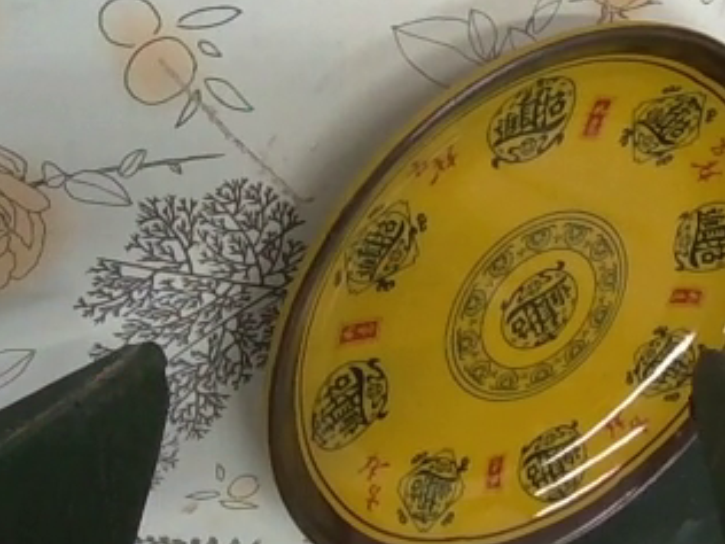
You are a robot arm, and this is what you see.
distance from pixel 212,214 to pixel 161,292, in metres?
Straight line: 0.019 metres.
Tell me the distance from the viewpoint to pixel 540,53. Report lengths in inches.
Around 6.6 inches.
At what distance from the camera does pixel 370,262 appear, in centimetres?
The depth is 19.2 centimetres.
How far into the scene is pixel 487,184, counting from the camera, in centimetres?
Somewhere near 19.7 centimetres.
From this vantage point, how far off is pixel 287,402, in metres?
That's 0.188 metres.
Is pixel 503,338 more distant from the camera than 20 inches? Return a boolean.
false
